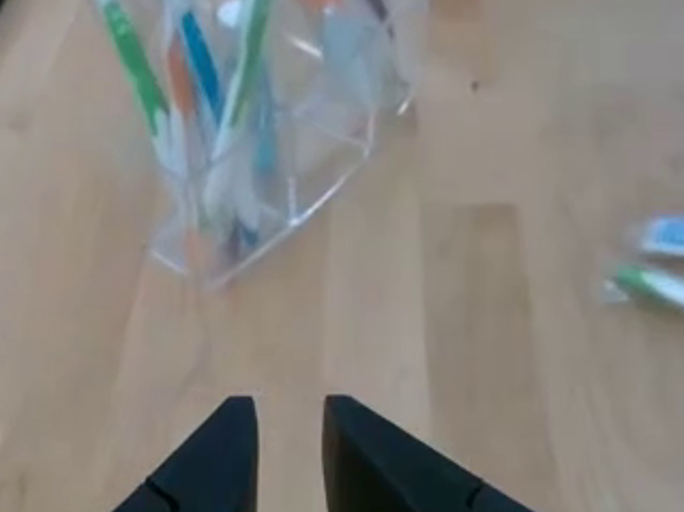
The spot at pixel 524,380 vs the spot at pixel 116,1, which is nearer the lens? Answer: the spot at pixel 116,1
Depth estimate for the spot at pixel 93,491, please. Answer: roughly 271 millimeters
Quick one: depth of the spot at pixel 590,457? Answer: roughly 291 millimeters
Camera distance of the spot at pixel 333,24? Answer: roughly 356 millimeters
What depth would a depth sensor at the camera report for the spot at pixel 457,279? Answer: roughly 344 millimeters
From where this photo was taken, how far away is the spot at pixel 228,360? Answer: roughly 312 millimeters
How far from the spot at pixel 524,380 is the spot at pixel 116,1? Answer: roughly 228 millimeters
How much distance lies between the spot at pixel 228,360 and the spot at pixel 590,457, point to point? Answer: roughly 154 millimeters
